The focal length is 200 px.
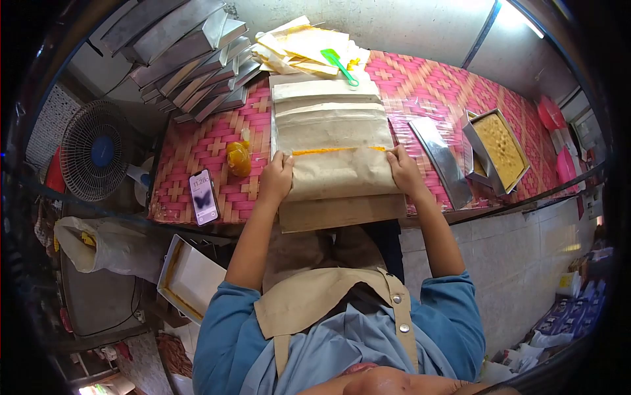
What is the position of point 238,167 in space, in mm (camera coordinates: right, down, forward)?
(-176, -69, 464)

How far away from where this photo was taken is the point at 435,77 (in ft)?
1.829

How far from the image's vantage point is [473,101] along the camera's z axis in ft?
1.732

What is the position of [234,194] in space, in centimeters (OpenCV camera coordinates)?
(-19.4, -0.4, 48.5)

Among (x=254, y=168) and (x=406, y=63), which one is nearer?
(x=254, y=168)

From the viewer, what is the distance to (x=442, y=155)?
1.570 feet

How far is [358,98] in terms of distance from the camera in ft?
1.663

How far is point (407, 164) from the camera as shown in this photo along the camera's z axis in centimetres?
38.7

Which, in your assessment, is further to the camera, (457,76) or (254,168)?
(457,76)

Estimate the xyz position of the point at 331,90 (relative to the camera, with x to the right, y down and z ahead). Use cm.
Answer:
(5.4, -29.6, 50.8)

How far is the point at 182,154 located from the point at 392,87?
694mm

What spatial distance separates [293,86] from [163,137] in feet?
1.602

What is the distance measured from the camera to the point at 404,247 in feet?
3.565

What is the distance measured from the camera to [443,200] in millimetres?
447

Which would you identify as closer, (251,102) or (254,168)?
(254,168)

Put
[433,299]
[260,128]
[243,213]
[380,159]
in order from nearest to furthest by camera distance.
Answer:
[433,299]
[380,159]
[243,213]
[260,128]

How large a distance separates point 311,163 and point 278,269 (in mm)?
283

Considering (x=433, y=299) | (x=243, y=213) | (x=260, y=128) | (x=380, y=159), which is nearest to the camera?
(x=433, y=299)

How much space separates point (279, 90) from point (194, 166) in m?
0.327

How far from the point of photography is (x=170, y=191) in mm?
497

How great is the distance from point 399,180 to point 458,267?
0.756 ft

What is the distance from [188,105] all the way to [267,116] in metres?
0.236

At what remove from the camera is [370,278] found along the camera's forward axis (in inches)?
11.62
